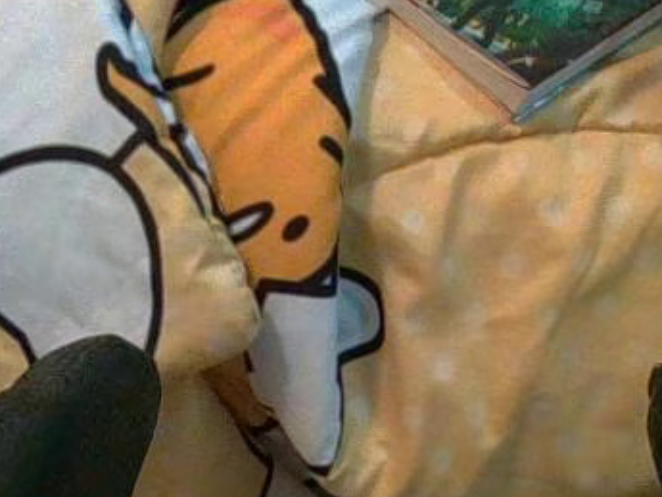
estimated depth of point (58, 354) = 8.9 centimetres
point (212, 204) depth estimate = 31.1 centimetres
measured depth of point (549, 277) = 32.7 centimetres
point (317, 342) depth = 31.3 centimetres
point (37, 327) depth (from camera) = 31.8 centimetres
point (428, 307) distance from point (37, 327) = 16.3 centimetres
